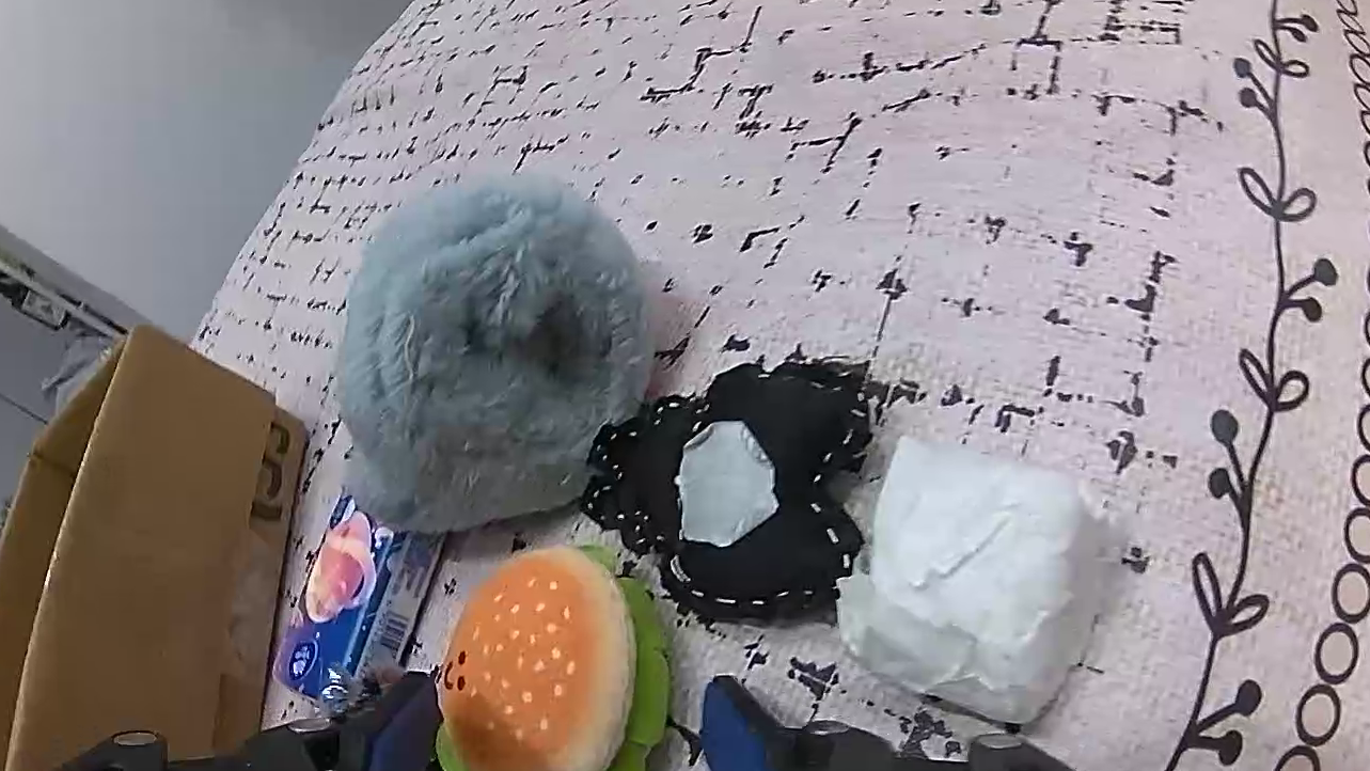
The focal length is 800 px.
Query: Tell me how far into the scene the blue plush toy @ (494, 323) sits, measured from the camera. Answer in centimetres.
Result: Somewhere near 17.7 cm.
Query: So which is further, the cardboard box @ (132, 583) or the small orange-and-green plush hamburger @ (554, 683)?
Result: That would be the cardboard box.
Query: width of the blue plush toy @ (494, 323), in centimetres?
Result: Roughly 7.5 cm.
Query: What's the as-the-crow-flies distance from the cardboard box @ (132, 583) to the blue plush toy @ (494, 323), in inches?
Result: The distance is about 6.9 in.
